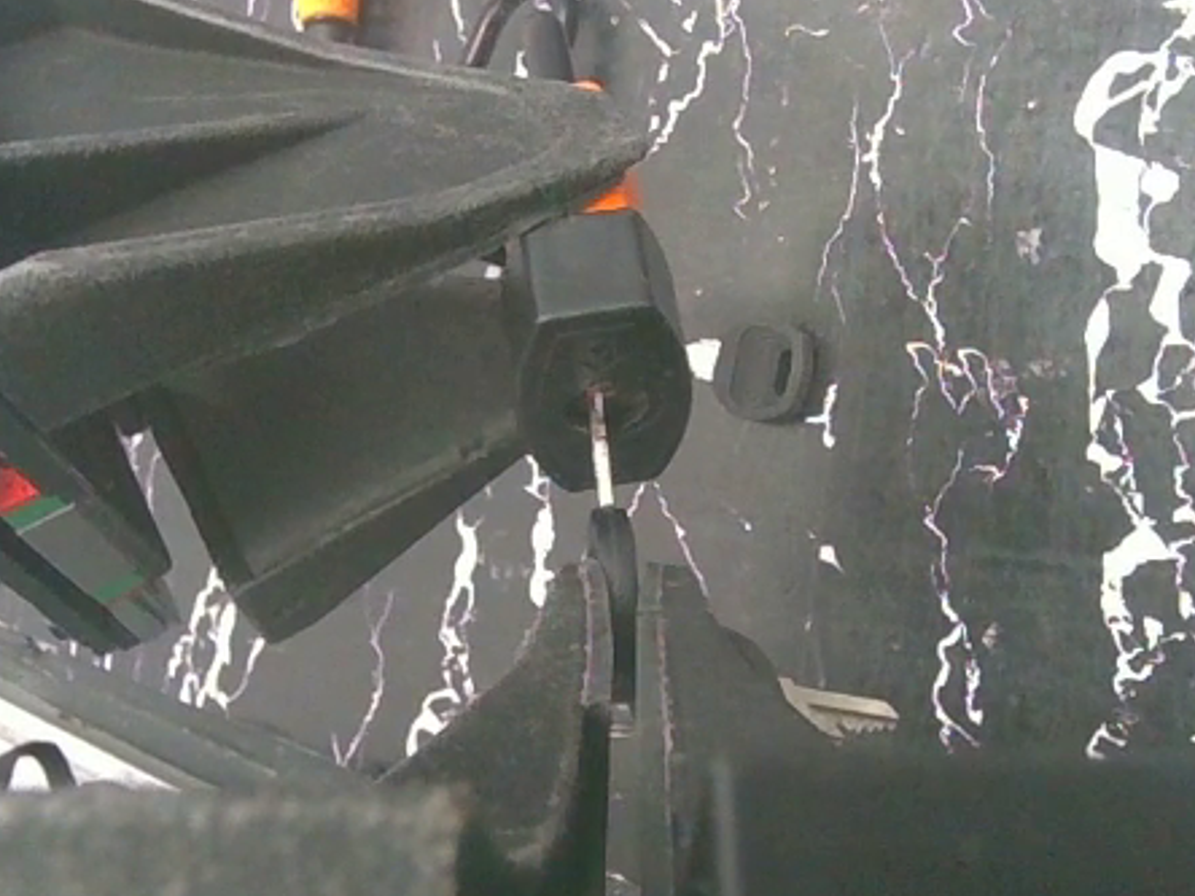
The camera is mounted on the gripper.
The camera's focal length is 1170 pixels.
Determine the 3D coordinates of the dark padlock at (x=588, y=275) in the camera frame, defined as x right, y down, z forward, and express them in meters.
-0.008, -0.020, 0.143

